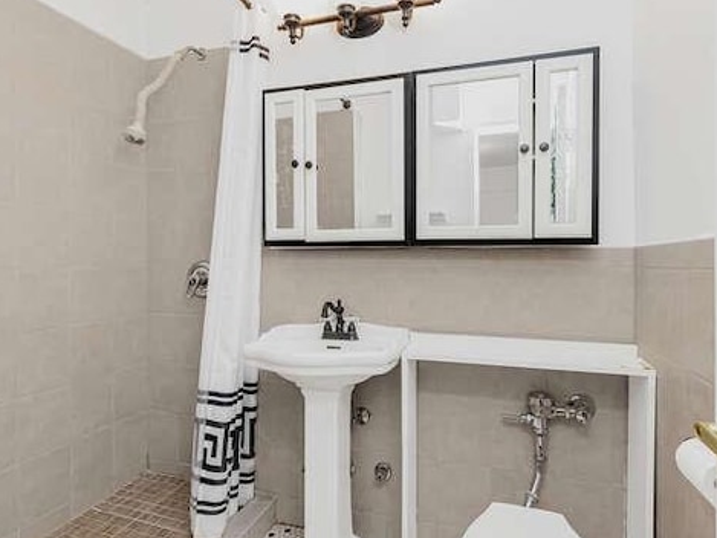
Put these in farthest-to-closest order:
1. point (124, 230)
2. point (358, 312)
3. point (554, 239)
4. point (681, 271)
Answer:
point (124, 230) → point (358, 312) → point (554, 239) → point (681, 271)

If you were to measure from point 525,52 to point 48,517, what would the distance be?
99.5 inches

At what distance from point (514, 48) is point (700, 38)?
681mm

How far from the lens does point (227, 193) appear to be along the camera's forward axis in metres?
1.84

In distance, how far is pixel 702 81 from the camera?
3.36 feet

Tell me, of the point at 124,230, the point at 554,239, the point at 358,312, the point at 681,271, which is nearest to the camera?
the point at 681,271

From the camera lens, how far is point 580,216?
1499 mm

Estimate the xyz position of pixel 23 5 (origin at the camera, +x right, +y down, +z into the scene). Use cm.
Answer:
(-127, -100, 173)

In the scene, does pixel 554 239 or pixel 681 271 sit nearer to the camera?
pixel 681 271

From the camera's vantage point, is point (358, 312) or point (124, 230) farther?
point (124, 230)

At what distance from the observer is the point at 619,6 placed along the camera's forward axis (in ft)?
4.98

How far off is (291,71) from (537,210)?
1.15 m

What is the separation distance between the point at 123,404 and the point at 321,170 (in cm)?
145

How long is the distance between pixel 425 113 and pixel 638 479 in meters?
1.39

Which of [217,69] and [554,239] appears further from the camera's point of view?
[217,69]

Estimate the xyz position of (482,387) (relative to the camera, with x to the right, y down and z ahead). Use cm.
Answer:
(46, 44, 169)

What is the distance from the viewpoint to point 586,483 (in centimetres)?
159

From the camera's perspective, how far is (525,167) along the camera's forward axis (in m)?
1.56

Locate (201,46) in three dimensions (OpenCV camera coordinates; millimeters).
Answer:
(-748, -1057, 2171)

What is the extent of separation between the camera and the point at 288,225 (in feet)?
6.15

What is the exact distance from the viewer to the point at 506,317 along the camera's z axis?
65.4 inches

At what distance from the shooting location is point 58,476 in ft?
6.12

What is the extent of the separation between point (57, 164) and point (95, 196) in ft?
0.68
